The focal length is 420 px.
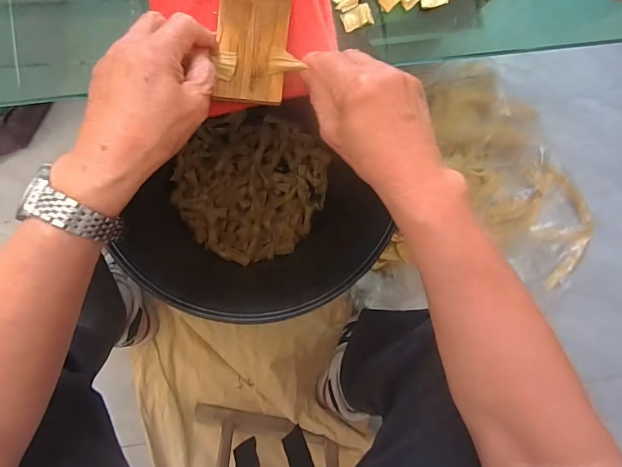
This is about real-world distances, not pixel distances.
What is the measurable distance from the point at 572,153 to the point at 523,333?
2.333ft

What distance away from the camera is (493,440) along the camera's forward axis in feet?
1.05

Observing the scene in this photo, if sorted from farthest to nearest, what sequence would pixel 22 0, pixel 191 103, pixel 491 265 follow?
1. pixel 22 0
2. pixel 491 265
3. pixel 191 103

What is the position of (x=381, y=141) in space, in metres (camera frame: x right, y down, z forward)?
(0.049, -0.066, 0.296)

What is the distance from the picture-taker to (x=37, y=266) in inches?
9.34

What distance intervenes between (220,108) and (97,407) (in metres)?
0.30

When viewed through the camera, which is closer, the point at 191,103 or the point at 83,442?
the point at 191,103

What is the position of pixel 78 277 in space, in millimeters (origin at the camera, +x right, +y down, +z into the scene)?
(-147, 27, 258)

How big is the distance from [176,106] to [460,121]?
0.62 m

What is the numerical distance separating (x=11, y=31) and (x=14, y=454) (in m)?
0.38

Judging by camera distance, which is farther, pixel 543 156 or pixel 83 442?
pixel 543 156

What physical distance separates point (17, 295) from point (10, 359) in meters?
0.04

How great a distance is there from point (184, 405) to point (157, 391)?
5.6cm

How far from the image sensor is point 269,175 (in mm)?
740

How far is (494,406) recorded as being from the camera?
312 millimetres

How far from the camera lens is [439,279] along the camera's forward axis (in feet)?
1.03

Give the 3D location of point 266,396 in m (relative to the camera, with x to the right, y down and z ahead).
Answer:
(-0.081, 0.280, 0.768)

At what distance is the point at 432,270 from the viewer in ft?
1.03

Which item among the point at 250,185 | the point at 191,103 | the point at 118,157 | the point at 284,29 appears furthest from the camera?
the point at 250,185

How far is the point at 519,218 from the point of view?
85.4 centimetres

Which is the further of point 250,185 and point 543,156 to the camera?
point 543,156

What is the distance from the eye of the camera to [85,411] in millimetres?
380

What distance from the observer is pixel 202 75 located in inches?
11.56
